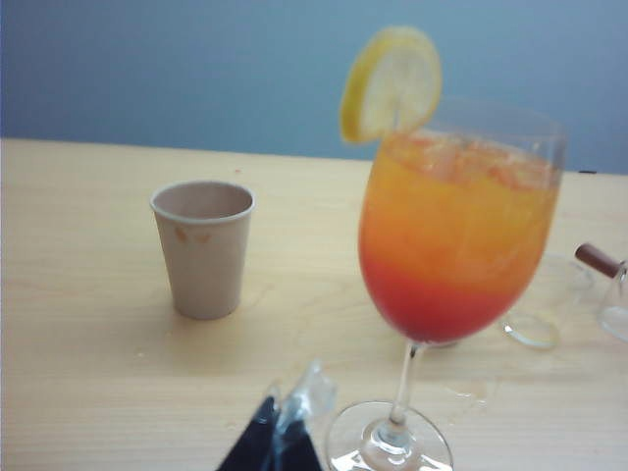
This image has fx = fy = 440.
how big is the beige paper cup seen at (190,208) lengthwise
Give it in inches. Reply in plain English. I'd put the beige paper cup seen at (190,208) at 4.3 inches.
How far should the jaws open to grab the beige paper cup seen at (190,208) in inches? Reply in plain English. 2.3 inches wide.
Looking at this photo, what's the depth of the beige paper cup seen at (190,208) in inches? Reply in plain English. 14.2 inches from the camera.
